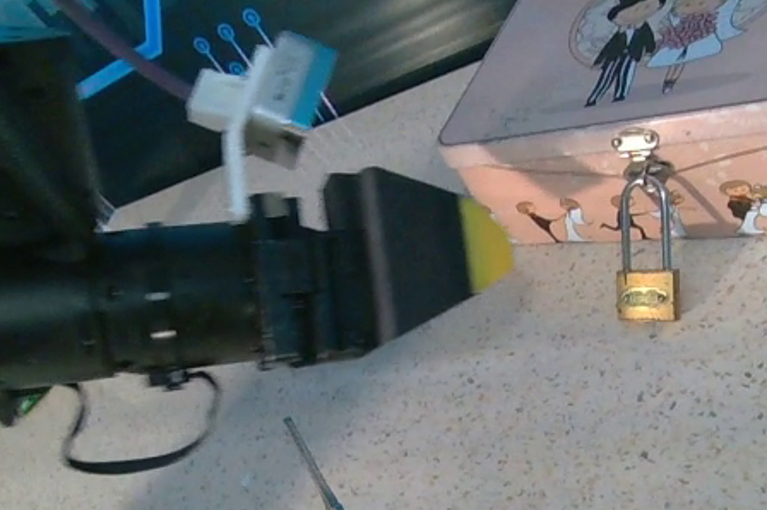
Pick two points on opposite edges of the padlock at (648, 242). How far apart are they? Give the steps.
Actual size: about 7.5 cm
Edge pixels: (648, 171), (648, 320)
Size in the image = 320 - 171 = 149 px
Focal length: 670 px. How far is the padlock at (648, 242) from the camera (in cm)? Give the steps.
Depth = focal length * actual size / size in the image = 670 * 7.5 / 149 = 33.7 cm
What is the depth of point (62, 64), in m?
0.21
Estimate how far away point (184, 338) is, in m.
0.24
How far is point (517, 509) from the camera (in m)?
0.33
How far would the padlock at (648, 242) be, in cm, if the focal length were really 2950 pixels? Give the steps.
Depth = focal length * actual size / size in the image = 2950 * 7.5 / 149 = 148.5 cm
